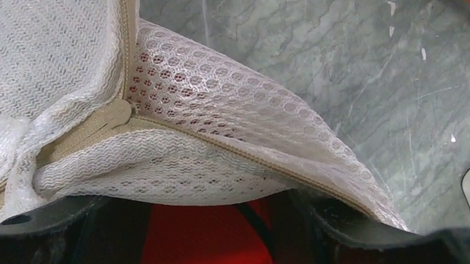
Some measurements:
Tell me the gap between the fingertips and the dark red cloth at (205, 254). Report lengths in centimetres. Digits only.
4.0
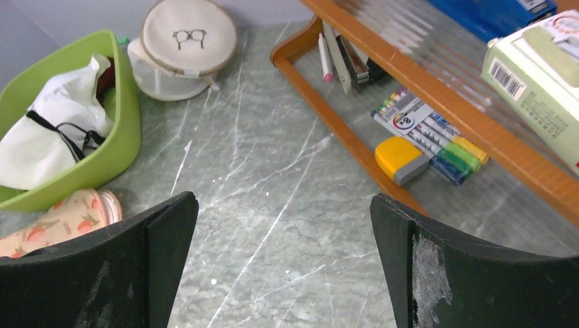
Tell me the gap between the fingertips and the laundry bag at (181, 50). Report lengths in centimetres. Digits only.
44.8
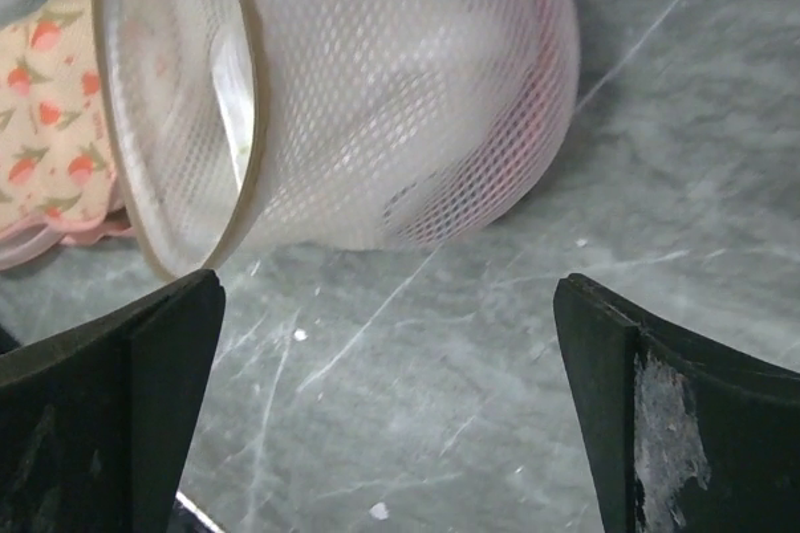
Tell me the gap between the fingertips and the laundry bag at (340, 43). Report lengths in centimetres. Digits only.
8.9
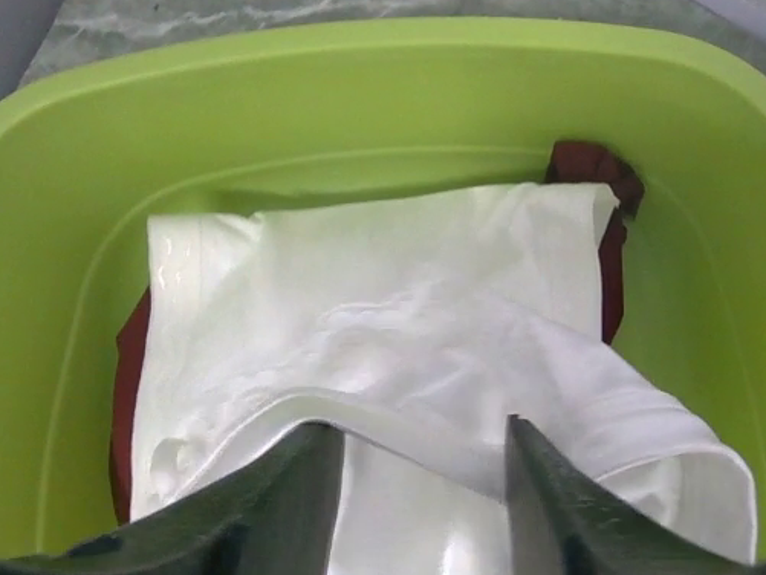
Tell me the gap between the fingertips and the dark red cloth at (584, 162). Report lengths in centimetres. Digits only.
13.3
